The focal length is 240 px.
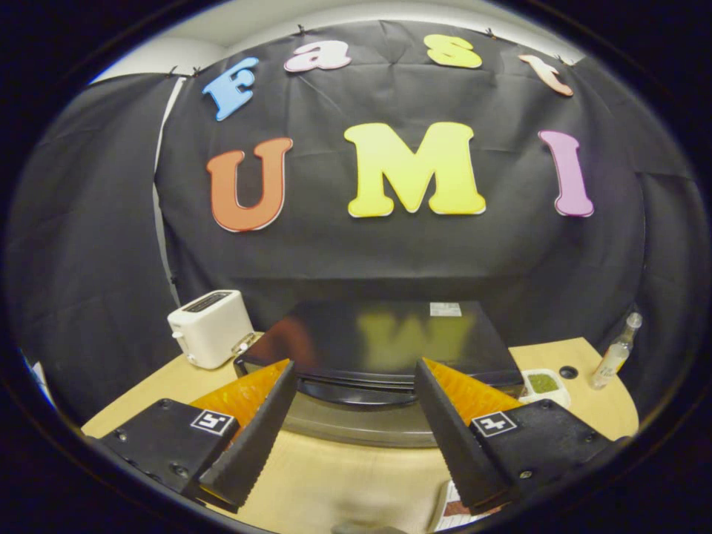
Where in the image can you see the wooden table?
(324, 482)

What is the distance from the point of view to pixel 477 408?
76 millimetres

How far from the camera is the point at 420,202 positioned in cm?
56.6

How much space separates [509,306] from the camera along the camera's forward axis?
55.0 centimetres

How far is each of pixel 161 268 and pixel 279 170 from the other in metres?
0.588

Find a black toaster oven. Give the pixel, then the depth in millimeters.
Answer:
[391,334], 301 millimeters

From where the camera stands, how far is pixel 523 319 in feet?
1.797

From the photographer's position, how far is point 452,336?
275 mm

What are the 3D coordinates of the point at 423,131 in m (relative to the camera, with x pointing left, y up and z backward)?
(-0.179, 0.422, -0.528)

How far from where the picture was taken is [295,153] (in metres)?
0.598

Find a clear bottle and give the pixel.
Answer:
(613, 352)

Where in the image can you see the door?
(354, 429)

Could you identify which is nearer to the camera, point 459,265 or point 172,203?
point 459,265

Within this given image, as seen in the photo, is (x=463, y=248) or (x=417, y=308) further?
(x=463, y=248)

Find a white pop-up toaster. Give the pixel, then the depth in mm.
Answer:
(211, 337), 460 mm

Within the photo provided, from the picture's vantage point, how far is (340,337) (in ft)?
0.993

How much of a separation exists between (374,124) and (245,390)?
703 millimetres

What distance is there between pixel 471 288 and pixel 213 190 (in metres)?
0.848

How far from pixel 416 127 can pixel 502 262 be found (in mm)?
474

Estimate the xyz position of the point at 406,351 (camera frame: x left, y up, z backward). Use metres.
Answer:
(-0.058, -0.113, -0.257)

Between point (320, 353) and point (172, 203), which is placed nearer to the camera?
point (320, 353)

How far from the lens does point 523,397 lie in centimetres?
29.0
